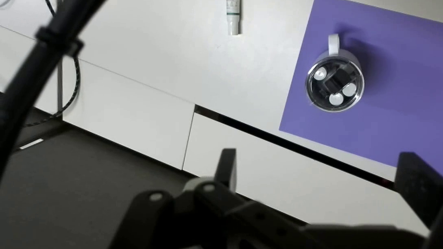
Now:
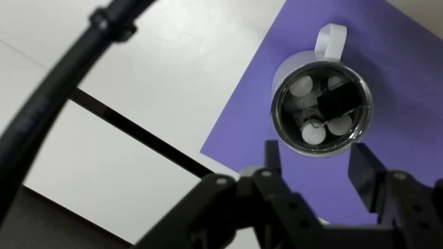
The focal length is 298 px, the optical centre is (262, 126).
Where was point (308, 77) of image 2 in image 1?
[322, 67]
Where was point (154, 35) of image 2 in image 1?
[238, 66]
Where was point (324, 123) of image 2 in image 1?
[340, 91]
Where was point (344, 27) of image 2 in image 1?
[336, 35]
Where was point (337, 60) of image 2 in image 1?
[336, 54]
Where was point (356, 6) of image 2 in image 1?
[352, 15]
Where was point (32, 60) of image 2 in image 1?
[179, 97]
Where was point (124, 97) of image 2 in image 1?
[229, 106]
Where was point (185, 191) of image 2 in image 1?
[275, 157]
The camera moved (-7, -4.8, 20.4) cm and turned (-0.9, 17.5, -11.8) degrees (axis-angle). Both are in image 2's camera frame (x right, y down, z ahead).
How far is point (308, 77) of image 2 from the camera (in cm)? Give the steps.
Same point in image 1: (322, 67)
Lens distortion: small
Corrected for the turn = (322, 67) rotated by (0.9, -17.5, 11.8) degrees = (242, 67)
Parallax in x = 242 - 308 = -66 px
Pixels from centre = 242 - 262 = -20 px
Depth = (focal length · move right - pixels from centre · move ahead) / parallax = (298 · (-7) - (-20) · 20.4) / (-66) = (-2086 - (-408)) / (-66) = -1678 / (-66) = 25.4 cm
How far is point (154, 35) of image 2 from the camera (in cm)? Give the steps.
Same point in image 1: (238, 66)
Lens distortion: small
Corrected for the turn = (238, 66) rotated by (0.9, -17.5, 11.8) degrees = (156, 43)
Parallax in y = 43 - 35 = 8 px, too small to triangulate
Estimated depth ≈ 33.5 cm
